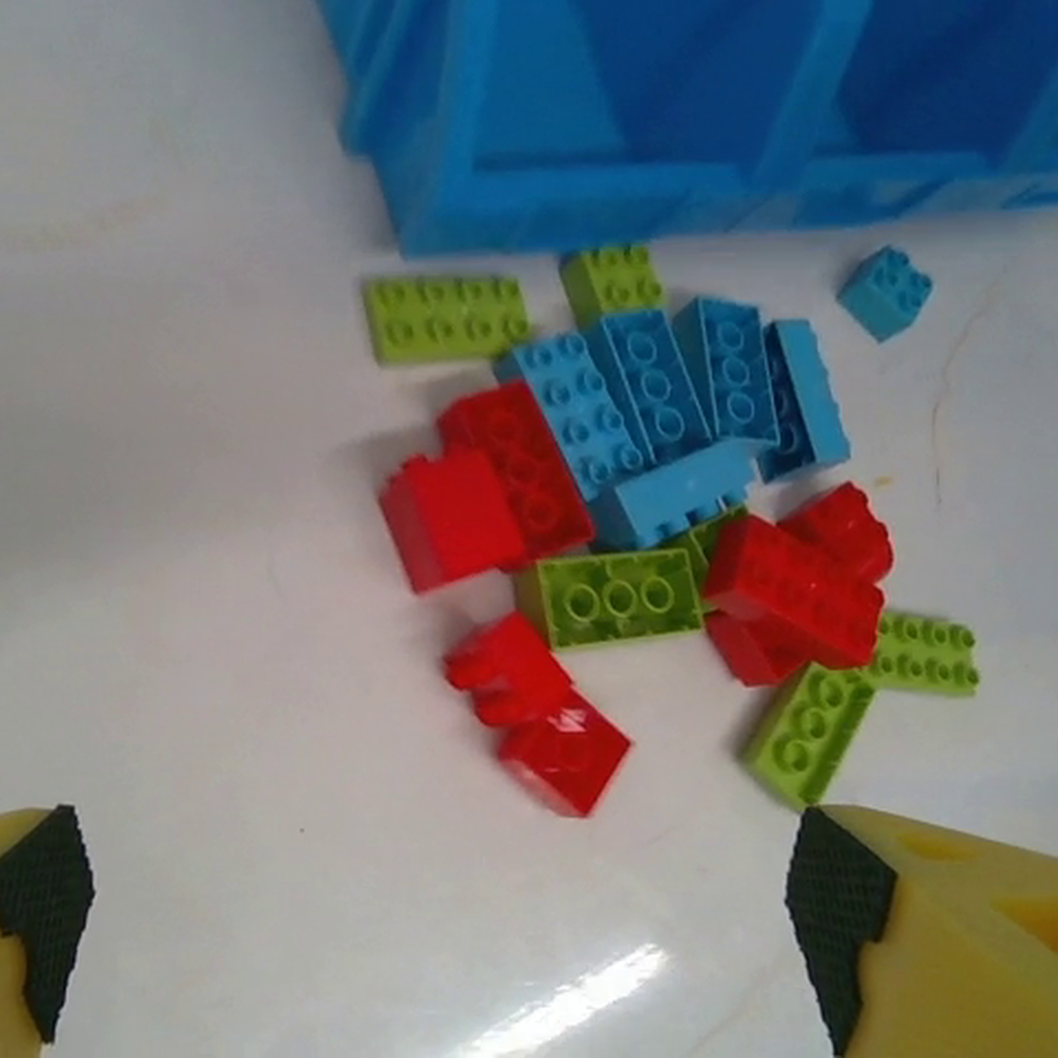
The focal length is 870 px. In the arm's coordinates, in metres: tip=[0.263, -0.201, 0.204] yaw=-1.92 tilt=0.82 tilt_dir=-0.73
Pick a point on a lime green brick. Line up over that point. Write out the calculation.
Lime green brick: at (426, 318)
Going straight down, the gripper lands at: (208, 814)
Error right in the image ≈ 0.069 m
Error up in the image ≈ 0.176 m
Image right, in the arm's axes = (cos(yaw), sin(yaw)) = (cos(-1.92), sin(-1.92)) = (-0.342, -0.940)
Image up, in the arm's axes = (-sin(yaw), cos(yaw)) = (0.940, -0.342)
Move = error right × image right + error up × image up = 0.069 × (-0.342, -0.940) + 0.176 × (0.940, -0.342) = (0.142, -0.125) m
Goal = tip + move = (0.263, -0.201) + (0.142, -0.125) = (0.405, -0.326) m
Length of the move = √(0.142² + (-0.125)²) = 0.189 m
Lined up to begin with (within 0.02 m)? 0.189 ≥ 0.02, so no
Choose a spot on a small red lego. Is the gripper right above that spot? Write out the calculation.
Small red lego: at (446, 508)
Going straight down, the gripper lands at: (208, 814)
Error right in the image ≈ 0.068 m
Error up in the image ≈ 0.095 m
Image right, in the arm's axes = (cos(yaw), sin(yaw)) = (cos(-1.92), sin(-1.92)) = (-0.342, -0.940)
Image up, in the arm's axes = (-sin(yaw), cos(yaw)) = (0.940, -0.342)
Move = error right × image right + error up × image up = 0.068 × (-0.342, -0.940) + 0.095 × (0.940, -0.342) = (0.066, -0.096) m
Goal = tip + move = (0.263, -0.201) + (0.066, -0.096) = (0.329, -0.297) m
Length of the move = √(0.066² + (-0.096)²) = 0.116 m
Lined up (within 0.02 m)? 0.116 ≥ 0.02, so no
